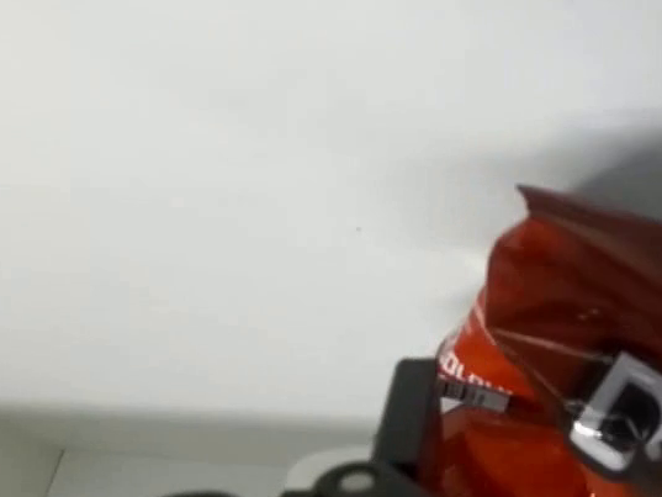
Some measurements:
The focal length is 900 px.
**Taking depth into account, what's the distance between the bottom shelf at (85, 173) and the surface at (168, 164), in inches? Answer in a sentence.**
The straight-line distance between the bottom shelf at (85, 173) and the surface at (168, 164) is 1 inch.

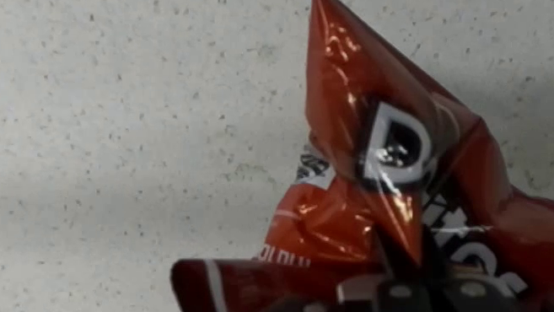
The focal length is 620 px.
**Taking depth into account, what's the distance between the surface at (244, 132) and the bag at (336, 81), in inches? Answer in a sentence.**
The straight-line distance between the surface at (244, 132) and the bag at (336, 81) is 6 inches.

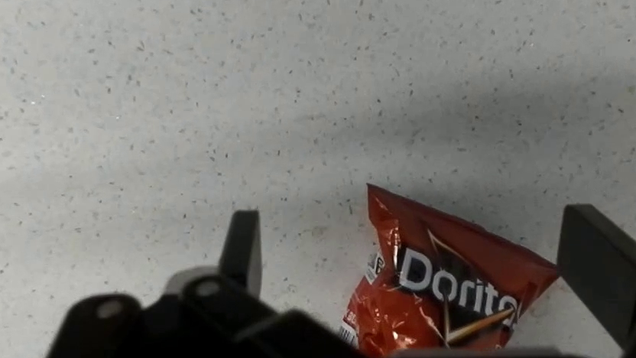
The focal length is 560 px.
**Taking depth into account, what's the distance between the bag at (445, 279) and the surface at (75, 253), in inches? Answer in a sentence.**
The straight-line distance between the bag at (445, 279) and the surface at (75, 253) is 9 inches.

